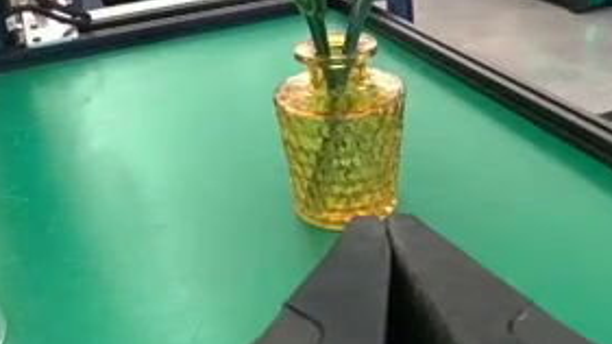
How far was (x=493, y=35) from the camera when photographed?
3.056 m

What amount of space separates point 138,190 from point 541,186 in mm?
252

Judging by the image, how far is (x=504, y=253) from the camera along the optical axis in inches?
14.59

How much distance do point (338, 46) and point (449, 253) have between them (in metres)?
0.294

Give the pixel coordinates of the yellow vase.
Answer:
[340,138]

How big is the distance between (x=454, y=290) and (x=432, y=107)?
1.540ft

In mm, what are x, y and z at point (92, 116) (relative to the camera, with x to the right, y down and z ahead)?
(-175, -46, 574)

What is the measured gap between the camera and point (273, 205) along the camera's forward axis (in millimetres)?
430

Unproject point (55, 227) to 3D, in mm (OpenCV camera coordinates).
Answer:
(-152, 33, 428)

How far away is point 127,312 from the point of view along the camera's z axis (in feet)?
1.158

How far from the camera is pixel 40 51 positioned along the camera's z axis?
0.694 meters

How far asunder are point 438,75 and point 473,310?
0.536 meters

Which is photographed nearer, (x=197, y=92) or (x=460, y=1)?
(x=197, y=92)

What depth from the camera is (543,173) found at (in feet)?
1.440

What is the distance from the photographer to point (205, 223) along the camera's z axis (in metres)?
0.418

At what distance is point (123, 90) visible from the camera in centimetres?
61.9

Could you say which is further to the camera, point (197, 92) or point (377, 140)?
point (197, 92)

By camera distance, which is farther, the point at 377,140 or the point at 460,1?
the point at 460,1
